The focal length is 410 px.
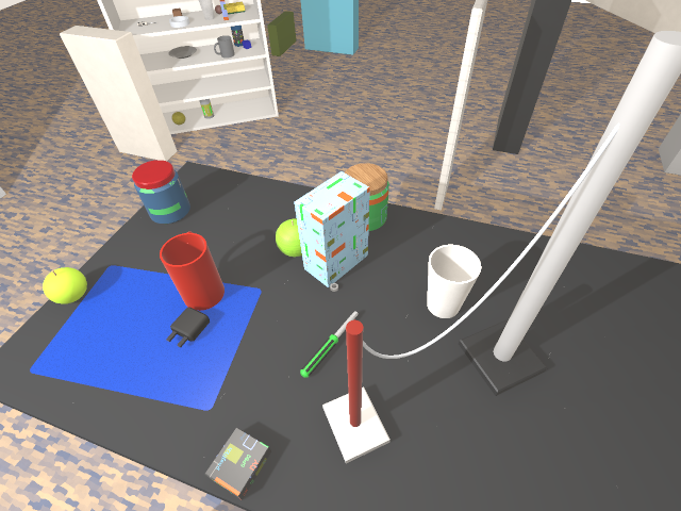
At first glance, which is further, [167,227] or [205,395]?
[167,227]

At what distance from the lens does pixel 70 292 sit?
2.177 feet

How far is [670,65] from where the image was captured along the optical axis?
10.65 inches

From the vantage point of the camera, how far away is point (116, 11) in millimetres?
2167

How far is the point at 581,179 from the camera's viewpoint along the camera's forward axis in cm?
34.3

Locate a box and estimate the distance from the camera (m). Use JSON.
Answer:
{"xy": [333, 227], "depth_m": 0.611}

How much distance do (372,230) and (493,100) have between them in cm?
228.0

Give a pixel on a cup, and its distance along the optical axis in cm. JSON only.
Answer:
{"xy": [454, 269], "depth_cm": 64.1}

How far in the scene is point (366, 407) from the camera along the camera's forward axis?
54.5cm

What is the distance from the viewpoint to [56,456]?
1.262 metres

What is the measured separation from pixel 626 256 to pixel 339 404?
22.72 inches

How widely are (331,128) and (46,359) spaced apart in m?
2.111

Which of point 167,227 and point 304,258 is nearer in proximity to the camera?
point 304,258

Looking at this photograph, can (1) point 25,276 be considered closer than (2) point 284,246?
No

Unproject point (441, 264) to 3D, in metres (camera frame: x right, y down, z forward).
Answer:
(0.158, 0.014, 0.636)

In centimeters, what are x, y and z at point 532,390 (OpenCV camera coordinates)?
(26.9, 18.9, 56.9)

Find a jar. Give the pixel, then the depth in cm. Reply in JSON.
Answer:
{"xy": [161, 192], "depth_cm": 75.6}

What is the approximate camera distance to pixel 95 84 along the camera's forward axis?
6.705 ft

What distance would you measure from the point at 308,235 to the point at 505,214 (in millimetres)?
1538

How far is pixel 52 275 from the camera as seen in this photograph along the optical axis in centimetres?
66.2
